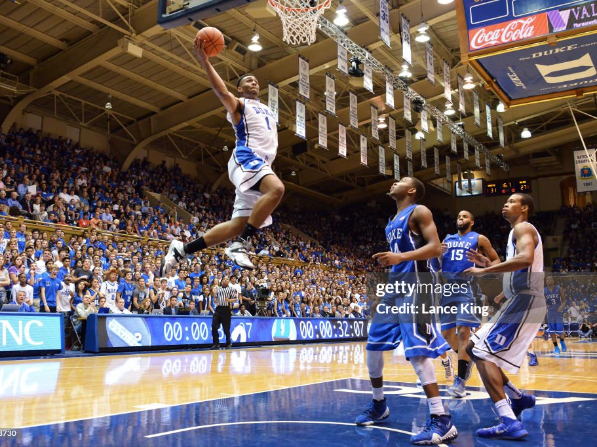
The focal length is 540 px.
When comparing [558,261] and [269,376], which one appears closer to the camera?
[269,376]

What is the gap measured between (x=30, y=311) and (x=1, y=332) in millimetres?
706

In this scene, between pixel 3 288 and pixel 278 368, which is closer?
pixel 278 368

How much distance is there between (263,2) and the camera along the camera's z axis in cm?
1471

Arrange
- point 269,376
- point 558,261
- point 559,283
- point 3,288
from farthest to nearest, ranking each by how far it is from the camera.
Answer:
point 558,261 > point 559,283 > point 3,288 > point 269,376

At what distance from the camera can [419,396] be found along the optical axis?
5784mm

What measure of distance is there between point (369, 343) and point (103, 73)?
1773 centimetres

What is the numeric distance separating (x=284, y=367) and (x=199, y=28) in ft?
38.2

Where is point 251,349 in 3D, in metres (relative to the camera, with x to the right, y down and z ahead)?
(-1.14, 3.07, 13.19)

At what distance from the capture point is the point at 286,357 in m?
11.1

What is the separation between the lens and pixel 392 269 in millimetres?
4263

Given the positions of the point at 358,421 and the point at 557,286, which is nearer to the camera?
the point at 358,421

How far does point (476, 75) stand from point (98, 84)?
47.8 ft

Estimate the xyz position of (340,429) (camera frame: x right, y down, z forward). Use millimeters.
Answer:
(310, 1527, 4022)

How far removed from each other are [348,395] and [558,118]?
28878mm

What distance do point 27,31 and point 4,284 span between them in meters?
9.38

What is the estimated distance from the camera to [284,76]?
18.5m

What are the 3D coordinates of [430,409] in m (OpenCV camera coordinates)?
(0.95, 1.34, 3.90)

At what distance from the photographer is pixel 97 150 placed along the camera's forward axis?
22.8 metres

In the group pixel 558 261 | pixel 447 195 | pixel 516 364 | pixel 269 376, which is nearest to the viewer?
pixel 516 364

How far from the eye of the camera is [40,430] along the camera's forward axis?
369 cm

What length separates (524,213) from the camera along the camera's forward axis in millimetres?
4496

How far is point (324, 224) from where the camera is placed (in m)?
33.4
